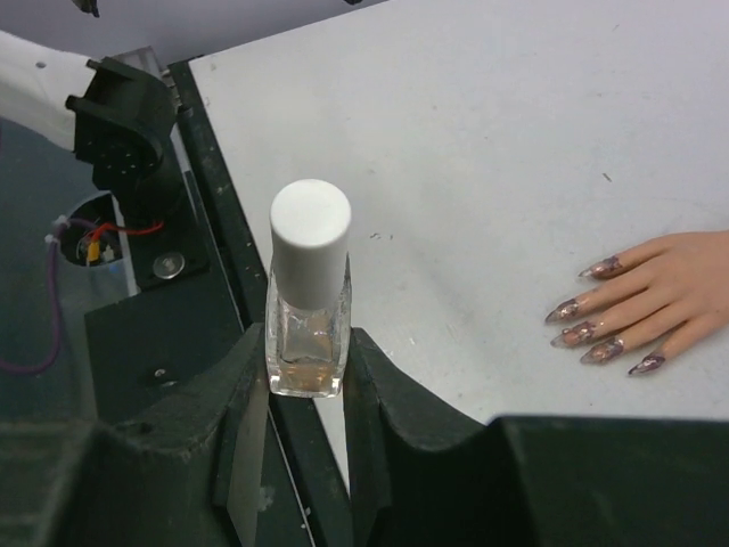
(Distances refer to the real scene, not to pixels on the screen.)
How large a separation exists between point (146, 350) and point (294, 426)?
0.476 ft

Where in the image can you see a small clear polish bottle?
[308,305]

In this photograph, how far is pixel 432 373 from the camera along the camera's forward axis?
40.2 centimetres

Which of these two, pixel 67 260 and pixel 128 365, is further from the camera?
pixel 67 260

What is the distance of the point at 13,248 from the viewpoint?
47.3 cm

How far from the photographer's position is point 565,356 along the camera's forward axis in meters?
0.409

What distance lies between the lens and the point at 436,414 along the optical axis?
8.2 cm

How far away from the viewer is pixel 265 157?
21.00 inches

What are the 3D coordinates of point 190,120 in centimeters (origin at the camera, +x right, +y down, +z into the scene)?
(-20.9, -18.4, 57.6)

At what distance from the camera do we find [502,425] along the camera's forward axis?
0.117 feet

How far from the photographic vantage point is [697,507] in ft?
0.105

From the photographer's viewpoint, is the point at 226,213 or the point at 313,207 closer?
the point at 313,207

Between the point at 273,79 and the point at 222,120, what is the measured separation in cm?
9.0

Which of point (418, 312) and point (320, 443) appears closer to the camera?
point (320, 443)

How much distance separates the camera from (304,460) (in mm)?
369

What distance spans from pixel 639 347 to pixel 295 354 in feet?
1.229

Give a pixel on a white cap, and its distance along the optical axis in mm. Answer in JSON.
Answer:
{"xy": [309, 234], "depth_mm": 89}

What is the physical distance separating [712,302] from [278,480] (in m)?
0.352

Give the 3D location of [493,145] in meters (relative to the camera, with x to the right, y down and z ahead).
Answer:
(0.135, -0.135, 0.535)
